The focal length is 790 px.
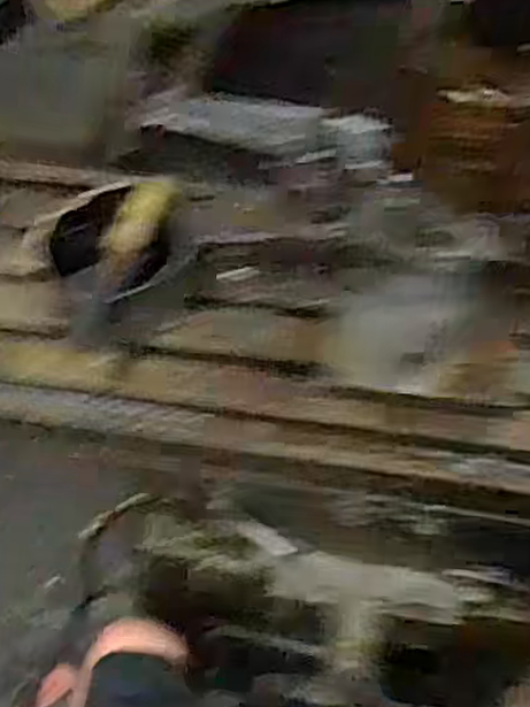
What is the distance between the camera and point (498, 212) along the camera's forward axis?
604 millimetres

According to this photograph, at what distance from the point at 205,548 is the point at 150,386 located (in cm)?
19.0

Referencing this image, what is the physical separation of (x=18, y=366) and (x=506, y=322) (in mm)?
354

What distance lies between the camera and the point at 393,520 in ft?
1.927

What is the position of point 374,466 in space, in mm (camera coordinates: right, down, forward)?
(77, 84, 584)

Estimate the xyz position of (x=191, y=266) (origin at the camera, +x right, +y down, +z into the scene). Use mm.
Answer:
(-55, -60, 574)

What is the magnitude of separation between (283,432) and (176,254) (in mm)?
150

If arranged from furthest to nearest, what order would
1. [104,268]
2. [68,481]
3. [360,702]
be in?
[68,481] > [360,702] > [104,268]

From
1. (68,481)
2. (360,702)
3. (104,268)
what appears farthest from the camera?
(68,481)

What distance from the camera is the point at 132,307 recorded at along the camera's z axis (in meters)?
0.572

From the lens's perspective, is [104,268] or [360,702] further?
[360,702]

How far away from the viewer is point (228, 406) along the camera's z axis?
585 millimetres

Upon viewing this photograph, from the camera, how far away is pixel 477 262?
1.969 ft

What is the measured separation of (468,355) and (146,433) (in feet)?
0.786

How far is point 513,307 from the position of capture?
607 mm

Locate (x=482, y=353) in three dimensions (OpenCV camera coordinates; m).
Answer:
(0.152, 0.004, 0.602)

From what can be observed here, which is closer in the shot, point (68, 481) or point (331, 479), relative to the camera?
point (331, 479)

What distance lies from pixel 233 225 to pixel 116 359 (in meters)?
0.125

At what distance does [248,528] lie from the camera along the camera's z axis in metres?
0.582

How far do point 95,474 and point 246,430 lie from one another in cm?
87.7

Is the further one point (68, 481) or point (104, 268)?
point (68, 481)

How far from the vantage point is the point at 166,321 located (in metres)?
0.578

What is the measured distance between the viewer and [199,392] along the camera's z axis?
0.584 metres
